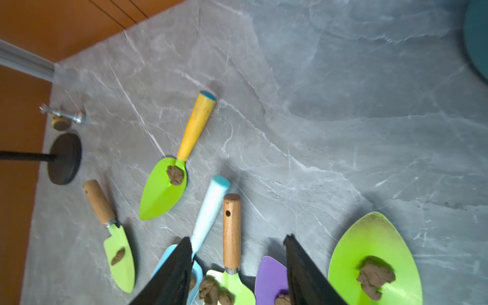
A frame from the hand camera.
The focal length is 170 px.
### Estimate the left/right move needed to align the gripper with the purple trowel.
right by 3.7 centimeters

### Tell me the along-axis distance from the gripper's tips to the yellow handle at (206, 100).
about 16.5 centimeters

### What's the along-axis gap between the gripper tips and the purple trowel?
about 4.9 centimeters

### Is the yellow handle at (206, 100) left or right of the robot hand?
left

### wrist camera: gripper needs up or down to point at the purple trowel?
down

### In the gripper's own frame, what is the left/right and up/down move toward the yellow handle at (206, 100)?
left by 4.5 centimeters, up by 4.1 centimeters

